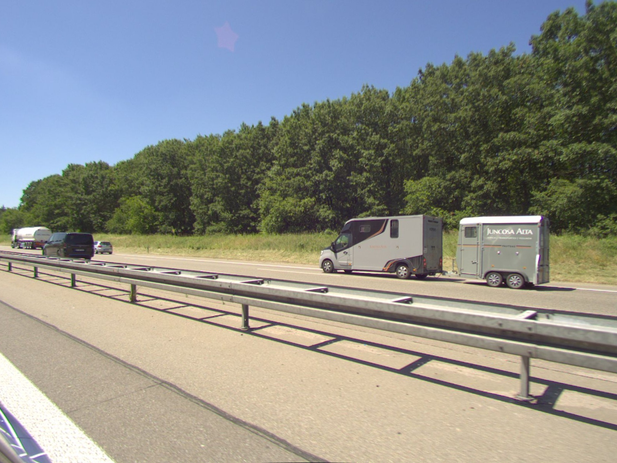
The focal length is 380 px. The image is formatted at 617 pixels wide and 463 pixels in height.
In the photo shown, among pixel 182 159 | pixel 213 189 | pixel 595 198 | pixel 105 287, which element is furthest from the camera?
pixel 182 159

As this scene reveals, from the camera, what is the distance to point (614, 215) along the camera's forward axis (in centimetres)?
2677

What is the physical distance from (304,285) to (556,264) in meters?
8.77

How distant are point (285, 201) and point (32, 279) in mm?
37165

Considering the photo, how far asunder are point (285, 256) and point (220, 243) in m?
12.4

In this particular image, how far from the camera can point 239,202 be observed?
6776cm

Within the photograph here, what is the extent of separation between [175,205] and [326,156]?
3763 cm

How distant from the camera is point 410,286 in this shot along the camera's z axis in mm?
13959

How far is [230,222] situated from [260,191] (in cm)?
672

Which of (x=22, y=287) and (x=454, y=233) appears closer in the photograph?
(x=22, y=287)

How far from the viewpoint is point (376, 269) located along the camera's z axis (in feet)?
58.8

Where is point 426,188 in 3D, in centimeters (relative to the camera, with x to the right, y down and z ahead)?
(1157, -404, 3757)

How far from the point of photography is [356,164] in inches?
1999

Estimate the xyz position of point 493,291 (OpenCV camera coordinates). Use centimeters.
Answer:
(631, 197, 1310)

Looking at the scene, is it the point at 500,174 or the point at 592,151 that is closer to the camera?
the point at 592,151

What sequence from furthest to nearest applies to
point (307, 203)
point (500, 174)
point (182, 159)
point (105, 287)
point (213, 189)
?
point (182, 159), point (213, 189), point (307, 203), point (500, 174), point (105, 287)

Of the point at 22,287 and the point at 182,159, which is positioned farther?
the point at 182,159

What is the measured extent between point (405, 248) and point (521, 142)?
2512 centimetres

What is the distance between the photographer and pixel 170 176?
70.9m

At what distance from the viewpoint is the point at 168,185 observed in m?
74.4

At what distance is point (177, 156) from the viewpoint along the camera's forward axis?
7304 cm

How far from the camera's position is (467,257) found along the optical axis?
15649 millimetres

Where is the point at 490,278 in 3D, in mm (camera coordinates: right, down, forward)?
(7249, 1829, 15294)
